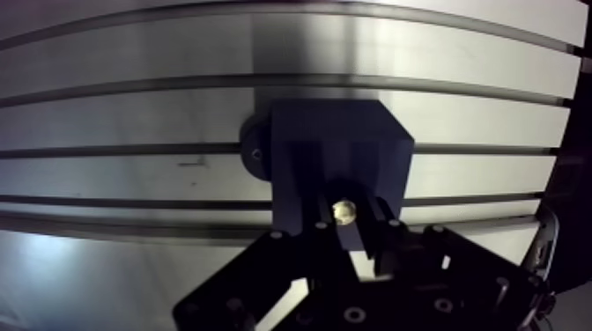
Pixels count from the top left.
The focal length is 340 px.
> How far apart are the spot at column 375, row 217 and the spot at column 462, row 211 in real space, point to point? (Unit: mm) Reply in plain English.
Estimated: 182 millimeters.
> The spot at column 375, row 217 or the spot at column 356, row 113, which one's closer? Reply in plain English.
Going with the spot at column 375, row 217.
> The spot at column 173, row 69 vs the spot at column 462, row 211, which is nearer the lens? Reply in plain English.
Going with the spot at column 173, row 69.
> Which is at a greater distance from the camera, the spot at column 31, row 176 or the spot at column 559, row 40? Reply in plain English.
The spot at column 31, row 176, by depth.
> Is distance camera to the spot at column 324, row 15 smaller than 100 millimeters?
no
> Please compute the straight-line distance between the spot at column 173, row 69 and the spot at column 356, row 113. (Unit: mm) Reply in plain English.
I get 123 millimeters.
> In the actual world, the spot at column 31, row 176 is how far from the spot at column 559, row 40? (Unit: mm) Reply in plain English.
488 millimeters or so.
